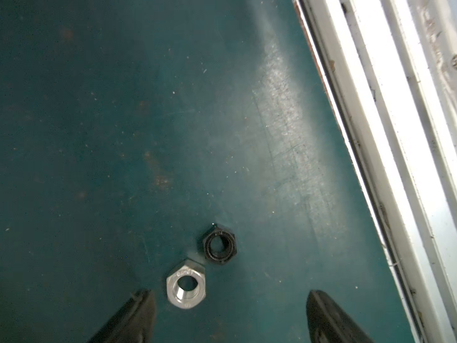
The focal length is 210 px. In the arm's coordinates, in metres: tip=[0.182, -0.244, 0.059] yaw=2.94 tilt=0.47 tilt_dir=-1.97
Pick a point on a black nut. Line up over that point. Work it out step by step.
Black nut: pixel (220, 244)
Going straight down, the gripper lands at: (225, 265)
Offset right in the picture ≈ -0.003 m
Offset up in the picture ≈ 0.012 m
Picture right, in the arm's axes = (cos(yaw), sin(yaw)) = (cos(2.94), sin(2.94)) = (-0.980, 0.200)
Picture up, in the arm's axes = (-sin(yaw), cos(yaw)) = (-0.200, -0.980)
Move = offset right × picture right + offset up × picture up = -0.003 × (-0.980, 0.200) + 0.012 × (-0.200, -0.980) = (0.001, -0.012) m
Target = tip + move = (0.182, -0.244) + (0.001, -0.012) = (0.183, -0.256) m
Distance to move = √(0.001² + (-0.012)²) = 0.012 m
Lined up before moving (within 0.02 m)? 0.012 < 0.02, so yes
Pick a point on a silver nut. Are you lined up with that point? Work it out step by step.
Silver nut: pixel (185, 287)
Going straight down, the gripper lands at: (225, 265)
Offset right in the picture ≈ -0.027 m
Offset up in the picture ≈ -0.015 m
Picture right, in the arm's axes = (cos(yaw), sin(yaw)) = (cos(2.94), sin(2.94)) = (-0.980, 0.200)
Picture up, in the arm's axes = (-sin(yaw), cos(yaw)) = (-0.200, -0.980)
Move = offset right × picture right + offset up × picture up = -0.027 × (-0.980, 0.200) + (-0.015) × (-0.200, -0.980) = (0.029, 0.009) m
Target = tip + move = (0.182, -0.244) + (0.029, 0.009) = (0.211, -0.235) m
Distance to move = √(0.029² + 0.009²) = 0.030 m
Lined up (within 0.02 m)? 0.030 ≥ 0.02, so no
